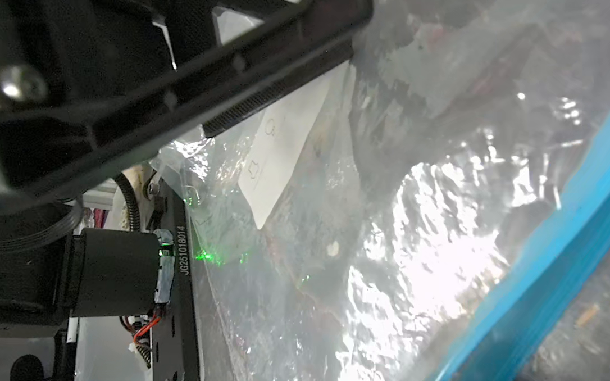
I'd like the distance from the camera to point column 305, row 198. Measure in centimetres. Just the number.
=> 18.6
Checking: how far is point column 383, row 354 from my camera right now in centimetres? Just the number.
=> 12.7
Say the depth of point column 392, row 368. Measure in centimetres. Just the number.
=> 12.3
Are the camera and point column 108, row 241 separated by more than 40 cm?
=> No
